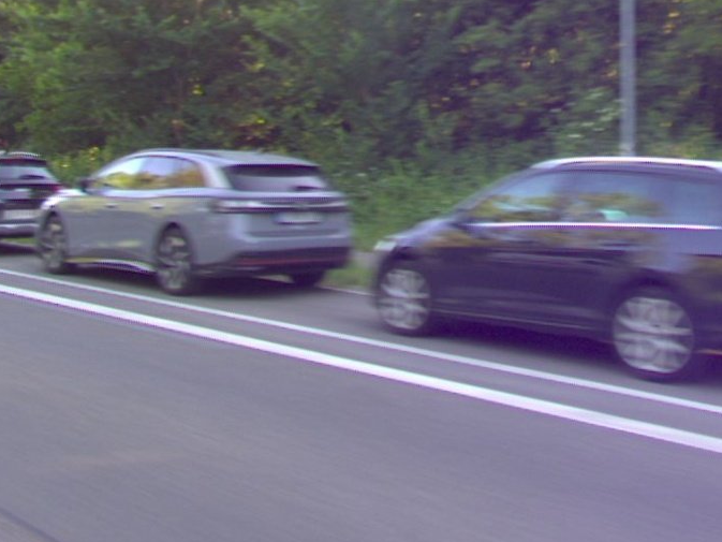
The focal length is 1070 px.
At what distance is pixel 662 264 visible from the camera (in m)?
6.91

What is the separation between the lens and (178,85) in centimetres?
2693

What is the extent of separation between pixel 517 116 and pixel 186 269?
9.16 meters

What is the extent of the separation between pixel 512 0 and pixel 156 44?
377 inches

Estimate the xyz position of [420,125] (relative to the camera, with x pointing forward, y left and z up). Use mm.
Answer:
(21524, -1188, 2832)

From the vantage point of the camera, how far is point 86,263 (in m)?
13.7

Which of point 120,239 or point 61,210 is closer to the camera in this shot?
point 120,239

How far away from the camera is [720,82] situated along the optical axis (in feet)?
68.7

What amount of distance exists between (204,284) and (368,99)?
10.3m

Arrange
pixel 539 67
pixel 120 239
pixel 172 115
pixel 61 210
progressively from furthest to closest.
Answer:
1. pixel 172 115
2. pixel 539 67
3. pixel 61 210
4. pixel 120 239

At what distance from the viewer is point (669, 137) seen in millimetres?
17974

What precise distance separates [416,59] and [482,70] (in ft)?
10.6

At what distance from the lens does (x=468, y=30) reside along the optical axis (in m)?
22.4

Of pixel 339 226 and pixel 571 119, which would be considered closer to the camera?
pixel 339 226

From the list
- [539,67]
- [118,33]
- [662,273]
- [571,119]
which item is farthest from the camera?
[118,33]

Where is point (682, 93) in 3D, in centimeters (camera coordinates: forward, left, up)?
(1882, -586, 309)

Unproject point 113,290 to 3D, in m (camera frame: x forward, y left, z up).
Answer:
(12.90, 2.67, -0.16)

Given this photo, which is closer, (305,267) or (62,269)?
(305,267)

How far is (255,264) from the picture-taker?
11.4m

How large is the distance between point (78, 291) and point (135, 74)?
589 inches

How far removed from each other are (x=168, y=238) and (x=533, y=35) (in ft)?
33.5

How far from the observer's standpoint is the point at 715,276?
668 cm

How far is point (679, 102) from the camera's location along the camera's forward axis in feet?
59.9
